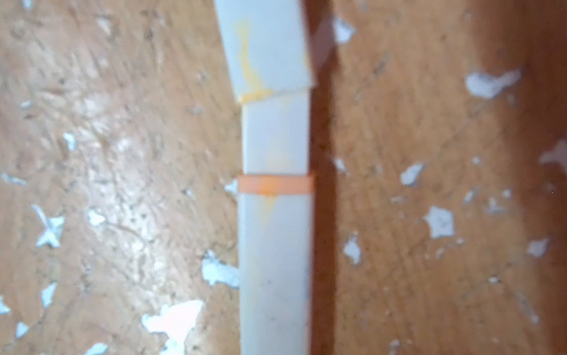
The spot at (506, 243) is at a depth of 7.9 cm.
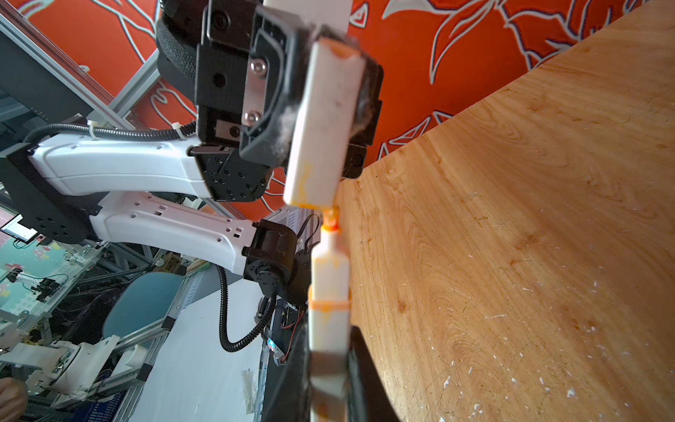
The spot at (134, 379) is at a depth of 55.4 cm.
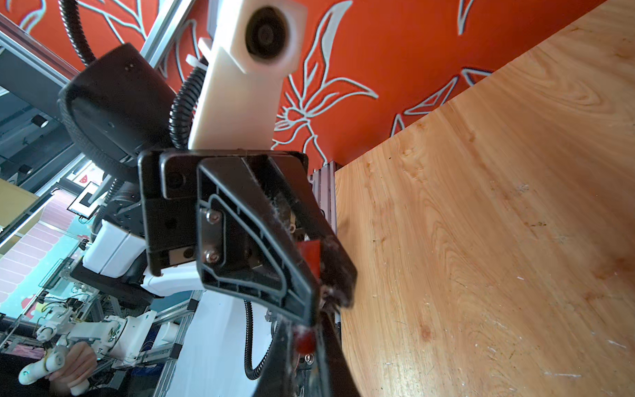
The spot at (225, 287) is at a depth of 11.2 cm.
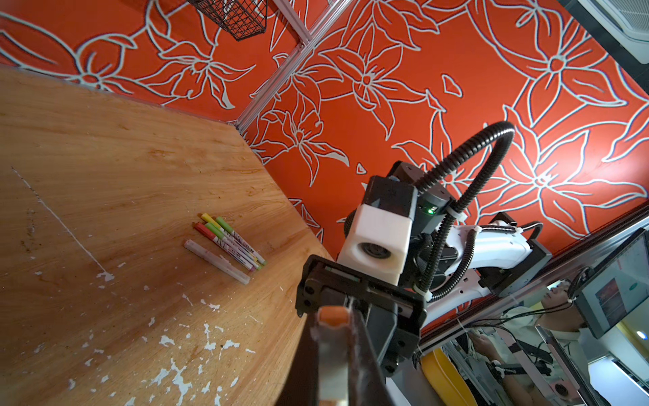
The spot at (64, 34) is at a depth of 39.5 cm.
